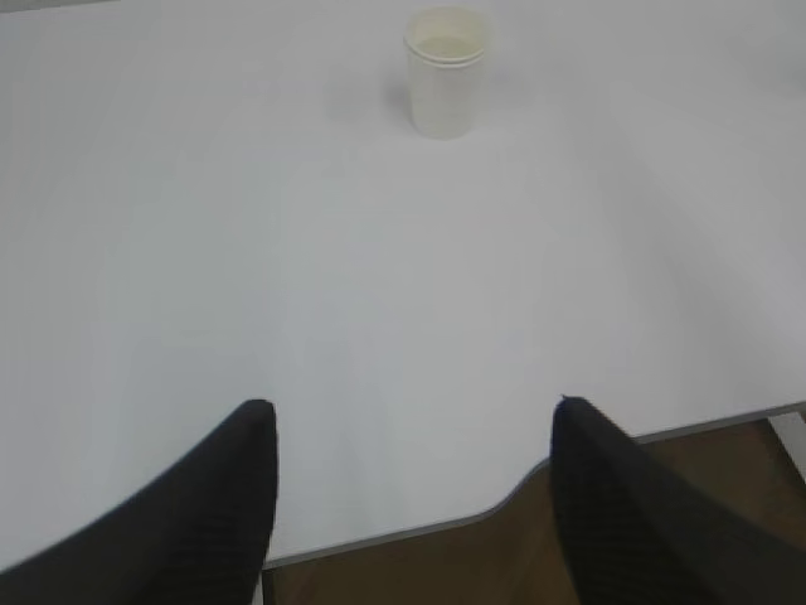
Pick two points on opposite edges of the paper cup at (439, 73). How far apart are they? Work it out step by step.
Actual size ≈ 5.8 cm
Edge pixels: (407, 73), (480, 73)
Size in pixels = 480 − 407 = 73 px
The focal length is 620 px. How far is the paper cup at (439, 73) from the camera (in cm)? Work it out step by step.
Depth = focal length × actual size ÷ size in pixels = 620 × 5.8 ÷ 73 = 49.3 cm
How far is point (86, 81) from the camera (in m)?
0.57
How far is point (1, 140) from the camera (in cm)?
52.8
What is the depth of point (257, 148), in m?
0.52
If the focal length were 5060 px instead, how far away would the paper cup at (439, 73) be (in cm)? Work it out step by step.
Depth = focal length × actual size ÷ size in pixels = 5060 × 5.8 ÷ 73 = 402.0 cm
